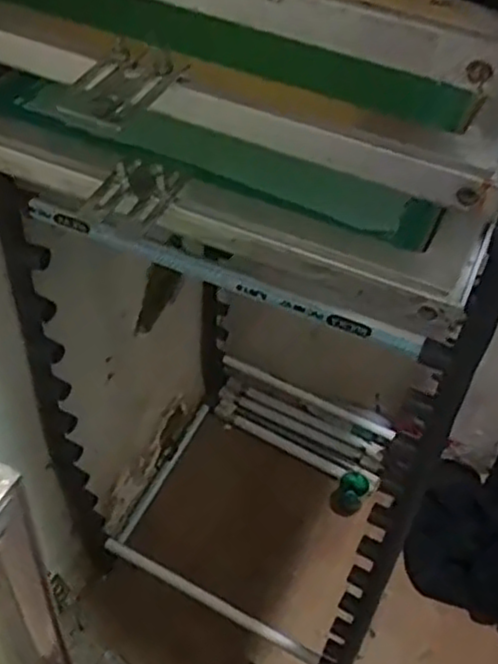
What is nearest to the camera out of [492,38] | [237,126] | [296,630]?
[492,38]

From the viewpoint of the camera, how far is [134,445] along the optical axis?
1482 millimetres

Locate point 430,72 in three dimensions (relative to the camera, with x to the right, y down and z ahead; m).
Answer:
(0.089, -0.127, 0.367)

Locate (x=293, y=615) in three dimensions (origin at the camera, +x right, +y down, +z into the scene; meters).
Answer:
(0.091, 0.582, 1.465)

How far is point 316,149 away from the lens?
17.33 inches

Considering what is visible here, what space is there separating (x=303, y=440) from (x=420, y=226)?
1233mm

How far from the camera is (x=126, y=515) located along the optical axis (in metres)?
1.531

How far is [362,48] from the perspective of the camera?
1.232ft

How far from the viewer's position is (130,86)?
1.522 ft

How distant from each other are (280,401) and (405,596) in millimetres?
507

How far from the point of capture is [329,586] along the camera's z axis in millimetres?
1497

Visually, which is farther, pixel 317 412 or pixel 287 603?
pixel 317 412

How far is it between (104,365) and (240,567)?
0.604 metres

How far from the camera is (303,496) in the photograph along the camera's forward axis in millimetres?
1638

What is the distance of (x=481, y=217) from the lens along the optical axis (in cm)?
42.5

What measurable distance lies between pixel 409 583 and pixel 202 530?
45.7 cm

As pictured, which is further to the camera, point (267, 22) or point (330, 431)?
point (330, 431)

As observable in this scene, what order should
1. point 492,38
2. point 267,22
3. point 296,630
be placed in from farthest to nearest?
1. point 296,630
2. point 267,22
3. point 492,38

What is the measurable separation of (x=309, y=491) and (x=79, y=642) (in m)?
0.765

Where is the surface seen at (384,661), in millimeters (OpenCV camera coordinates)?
(269, 654, 1418)

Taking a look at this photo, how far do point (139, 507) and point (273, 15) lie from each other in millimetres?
1329

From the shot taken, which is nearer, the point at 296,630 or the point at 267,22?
the point at 267,22

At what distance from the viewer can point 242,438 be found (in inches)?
67.64
